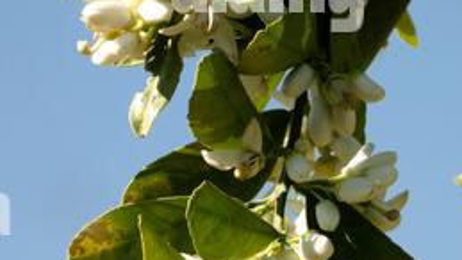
**Question:** How far does the flower bud at x=320, y=121 extend at its longest?
**Answer:** Around 0.017 meters.

**Question:** What distance is there between the green leaf at x=198, y=170 and the flower bud at x=320, y=121?
**Answer:** Around 0.059 meters.

**Question:** How wide does the hand have to open to take the flower bud at x=320, y=121?
**Answer:** Around 0.008 meters.

